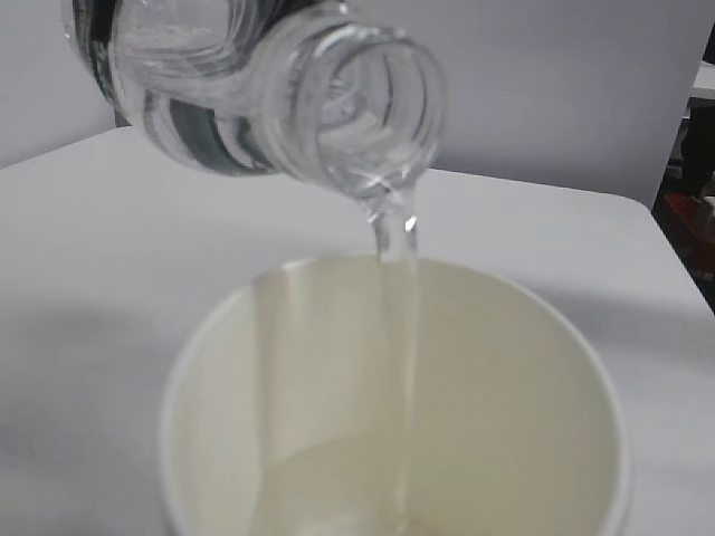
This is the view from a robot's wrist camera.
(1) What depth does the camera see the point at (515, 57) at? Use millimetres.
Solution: 566mm
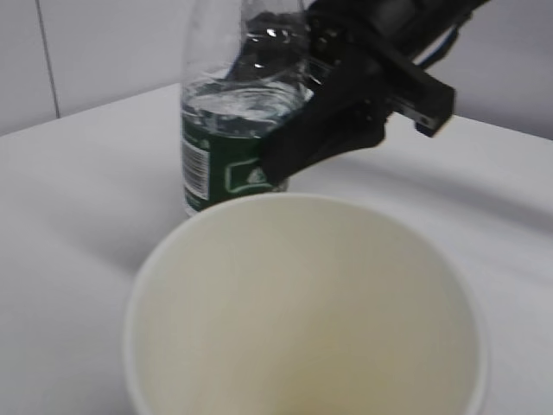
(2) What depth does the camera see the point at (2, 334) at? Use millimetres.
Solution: 190mm
